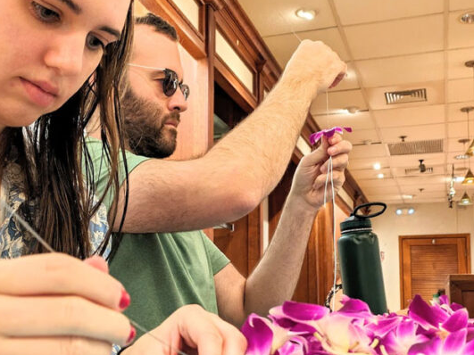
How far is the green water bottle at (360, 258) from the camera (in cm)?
142.5
